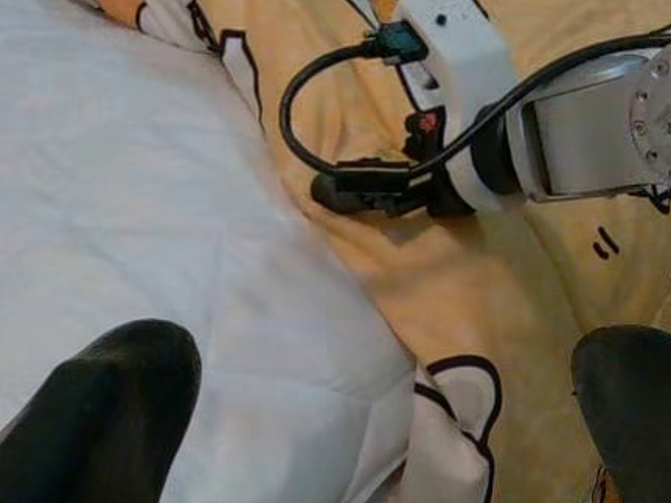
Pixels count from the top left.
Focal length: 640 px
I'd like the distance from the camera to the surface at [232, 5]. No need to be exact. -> 19 inches
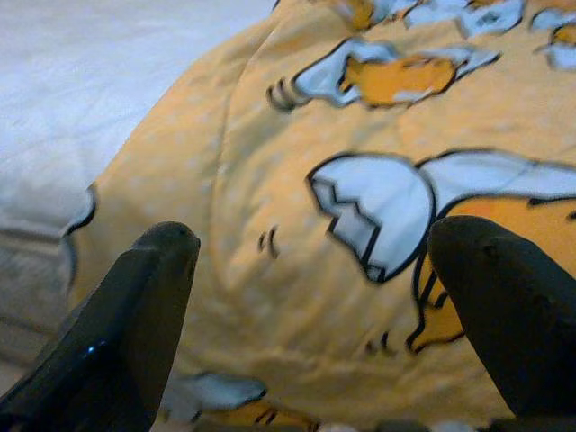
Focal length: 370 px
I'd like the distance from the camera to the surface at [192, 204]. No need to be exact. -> 12 inches
